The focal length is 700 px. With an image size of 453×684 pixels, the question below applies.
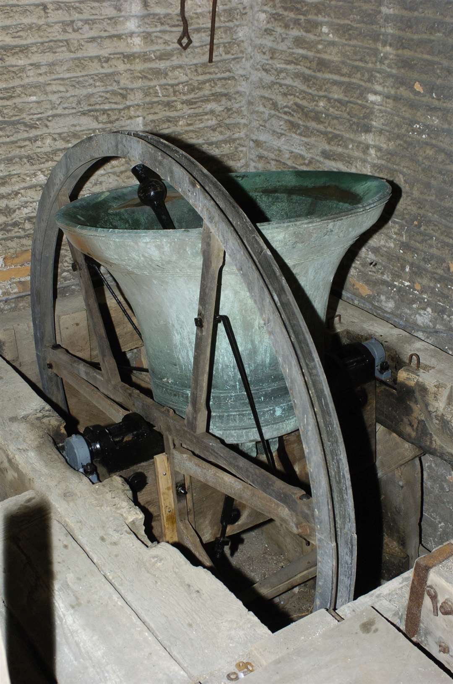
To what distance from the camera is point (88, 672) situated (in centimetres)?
164

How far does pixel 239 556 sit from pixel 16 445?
1522 mm

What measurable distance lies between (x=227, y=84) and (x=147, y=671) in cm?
291

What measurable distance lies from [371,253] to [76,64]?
1610mm

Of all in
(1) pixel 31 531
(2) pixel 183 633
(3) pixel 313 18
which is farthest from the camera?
(3) pixel 313 18

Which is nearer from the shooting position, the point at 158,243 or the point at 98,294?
the point at 158,243

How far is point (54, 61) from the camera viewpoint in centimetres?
312

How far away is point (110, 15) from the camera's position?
125 inches

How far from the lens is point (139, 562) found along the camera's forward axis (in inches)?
77.1

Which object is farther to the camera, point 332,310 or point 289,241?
point 332,310

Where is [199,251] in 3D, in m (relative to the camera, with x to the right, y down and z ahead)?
(-0.08, -0.25, 1.95)

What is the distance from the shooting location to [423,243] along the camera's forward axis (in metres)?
3.01

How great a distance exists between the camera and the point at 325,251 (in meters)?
2.10

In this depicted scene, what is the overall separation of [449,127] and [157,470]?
1.71m

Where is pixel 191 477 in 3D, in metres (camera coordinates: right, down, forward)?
(-0.13, 0.50, 2.59)

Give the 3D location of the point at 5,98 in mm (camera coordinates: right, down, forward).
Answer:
(-971, -1070, 3076)

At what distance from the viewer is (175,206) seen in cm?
271

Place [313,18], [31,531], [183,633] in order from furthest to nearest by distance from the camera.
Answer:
[313,18]
[31,531]
[183,633]

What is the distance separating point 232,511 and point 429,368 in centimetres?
104

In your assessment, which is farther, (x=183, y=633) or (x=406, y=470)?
(x=406, y=470)

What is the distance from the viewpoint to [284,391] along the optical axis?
234cm

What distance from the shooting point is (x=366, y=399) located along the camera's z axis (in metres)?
3.07

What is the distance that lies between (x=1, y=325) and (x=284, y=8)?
2.02 metres
